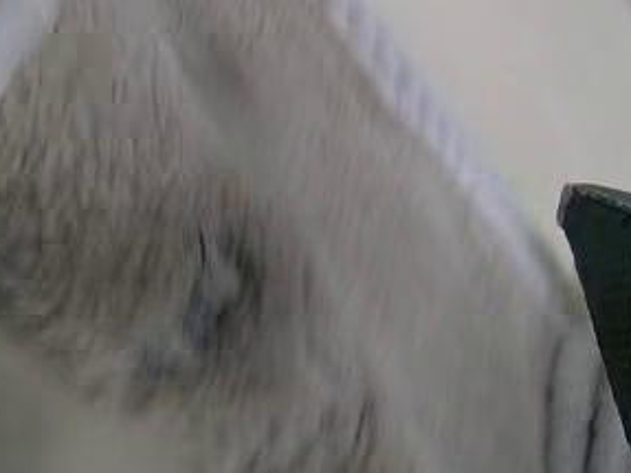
Query: How much distance separates the camera from the spot at pixel (14, 97)?
Result: roughly 8.3 cm
Query: Tell me the distance from the viewpoint to the spot at pixel (122, 234).
Result: roughly 8.9 cm
Query: Compute the norm of the vector from the spot at pixel (23, 322) to the spot at pixel (14, 97).
Result: roughly 2.2 cm
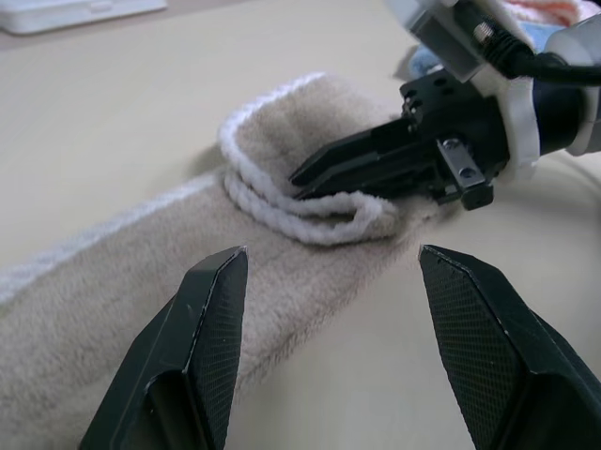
Query: How much distance separates the camera from the spot at pixel (230, 352)?
Result: roughly 8.0 cm
Query: Tell me the distance from the viewpoint to the spot at pixel (272, 433).
Result: roughly 12.0 cm
Query: Compute the norm of the vector from the spot at pixel (346, 199) to the spot at pixel (232, 188).
Result: roughly 6.1 cm
